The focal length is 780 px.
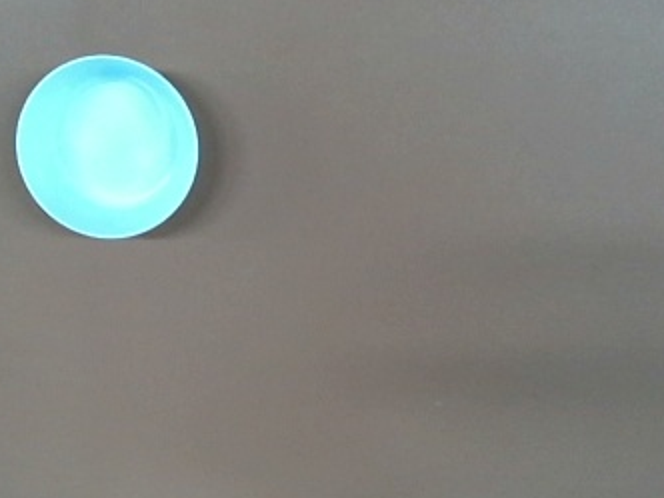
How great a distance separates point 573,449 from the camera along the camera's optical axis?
0.633 metres

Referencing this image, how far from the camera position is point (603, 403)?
0.626 meters

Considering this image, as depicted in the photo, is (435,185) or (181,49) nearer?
(181,49)

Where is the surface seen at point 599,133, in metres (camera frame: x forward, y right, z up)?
(0.574, 0.186, 0.081)

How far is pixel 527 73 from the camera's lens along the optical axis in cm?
55.9

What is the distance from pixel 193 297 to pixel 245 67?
0.560 feet

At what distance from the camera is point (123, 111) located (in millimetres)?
534

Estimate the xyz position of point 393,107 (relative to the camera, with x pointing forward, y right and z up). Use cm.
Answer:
(55.5, 4.1, 9.9)

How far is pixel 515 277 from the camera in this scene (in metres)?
0.593

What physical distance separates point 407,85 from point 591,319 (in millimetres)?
226

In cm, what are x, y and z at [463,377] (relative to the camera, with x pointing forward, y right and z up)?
(60.9, 9.9, -9.9)

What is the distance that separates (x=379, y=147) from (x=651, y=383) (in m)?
0.284

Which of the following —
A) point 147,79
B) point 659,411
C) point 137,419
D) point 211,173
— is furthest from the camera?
point 659,411

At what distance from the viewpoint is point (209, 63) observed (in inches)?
21.07

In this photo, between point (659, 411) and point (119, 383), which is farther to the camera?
point (659, 411)

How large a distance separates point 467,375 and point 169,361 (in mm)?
230

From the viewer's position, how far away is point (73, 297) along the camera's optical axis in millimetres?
564

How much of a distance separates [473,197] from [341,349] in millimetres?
148

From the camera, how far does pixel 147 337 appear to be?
57.7cm

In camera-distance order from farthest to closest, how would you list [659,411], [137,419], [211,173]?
[659,411] > [137,419] > [211,173]

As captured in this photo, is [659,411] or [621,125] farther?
[659,411]

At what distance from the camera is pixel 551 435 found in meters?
0.629

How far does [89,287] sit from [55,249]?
3.8cm
